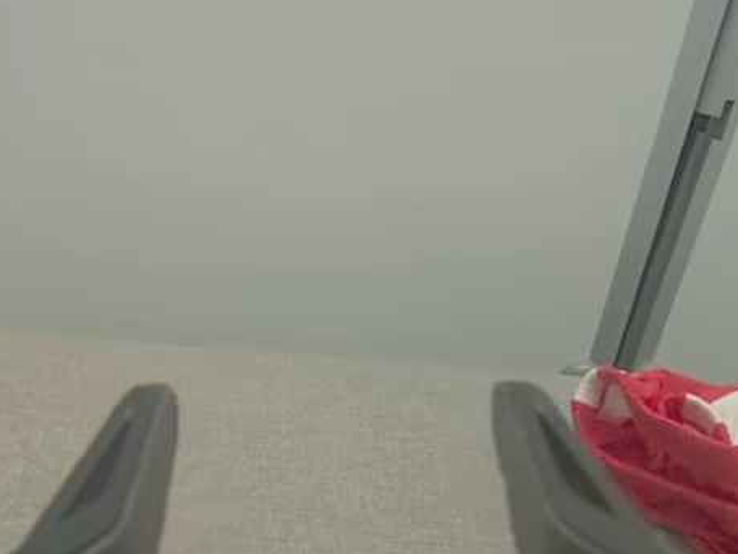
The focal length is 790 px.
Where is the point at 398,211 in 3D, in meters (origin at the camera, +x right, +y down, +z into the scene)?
(0.026, -0.055, 0.703)

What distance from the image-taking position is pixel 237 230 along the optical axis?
693 millimetres

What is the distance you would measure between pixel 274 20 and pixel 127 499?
607 mm

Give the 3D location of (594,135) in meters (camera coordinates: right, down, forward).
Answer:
(0.194, -0.119, 0.701)

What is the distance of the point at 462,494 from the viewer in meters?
0.33

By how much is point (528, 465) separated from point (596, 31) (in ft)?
2.12

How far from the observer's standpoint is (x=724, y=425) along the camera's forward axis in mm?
320

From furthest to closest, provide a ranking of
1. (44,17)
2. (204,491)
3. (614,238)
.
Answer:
(614,238) > (44,17) > (204,491)

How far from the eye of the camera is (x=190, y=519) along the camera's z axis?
294 mm

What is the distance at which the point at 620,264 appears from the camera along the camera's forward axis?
749 millimetres

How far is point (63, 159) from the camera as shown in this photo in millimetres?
655

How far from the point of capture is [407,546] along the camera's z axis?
0.964 feet

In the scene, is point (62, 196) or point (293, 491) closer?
point (293, 491)

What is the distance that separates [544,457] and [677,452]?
0.25 m

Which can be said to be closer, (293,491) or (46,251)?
(293,491)

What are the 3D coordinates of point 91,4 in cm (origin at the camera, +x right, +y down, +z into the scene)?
(-21.1, -20.6, 61.8)

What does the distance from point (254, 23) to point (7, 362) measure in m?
0.35

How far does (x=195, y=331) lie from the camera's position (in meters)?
0.71

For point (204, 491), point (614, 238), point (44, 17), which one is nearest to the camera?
point (204, 491)

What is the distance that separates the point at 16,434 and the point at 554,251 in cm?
51.8

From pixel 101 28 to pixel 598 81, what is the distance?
40.4 cm

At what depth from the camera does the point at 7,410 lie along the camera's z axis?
0.35 metres
